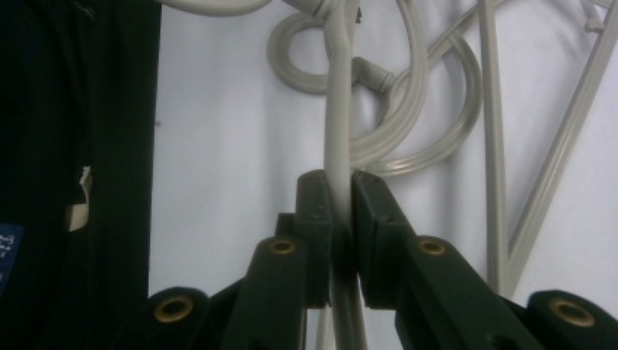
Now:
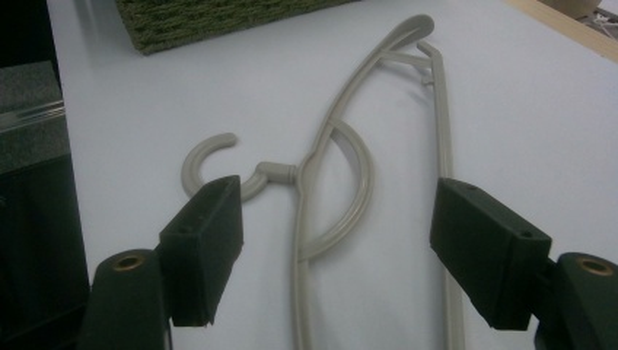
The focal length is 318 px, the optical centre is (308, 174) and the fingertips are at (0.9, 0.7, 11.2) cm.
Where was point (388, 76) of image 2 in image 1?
[540, 4]
